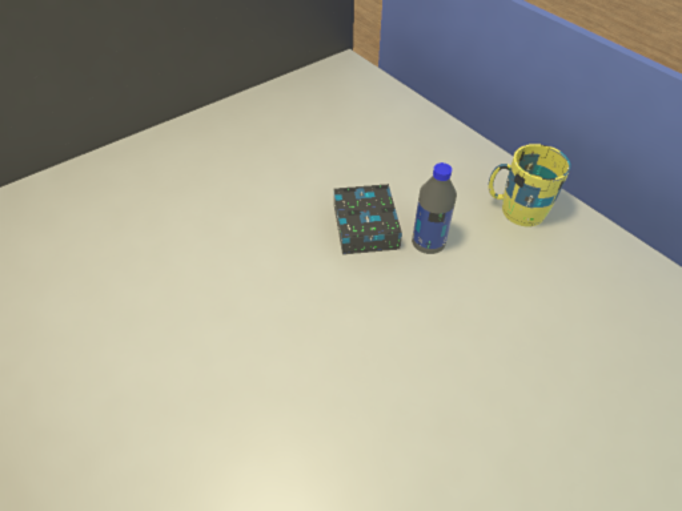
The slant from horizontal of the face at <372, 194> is 0 deg.
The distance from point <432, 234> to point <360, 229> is 0.13 m.
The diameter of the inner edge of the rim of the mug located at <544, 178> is 0.09 m.
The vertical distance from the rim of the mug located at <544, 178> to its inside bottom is 0.12 m.
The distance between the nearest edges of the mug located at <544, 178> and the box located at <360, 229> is 0.18 m.
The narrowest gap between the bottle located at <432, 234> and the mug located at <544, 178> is 0.12 m.
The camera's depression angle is 50 deg.
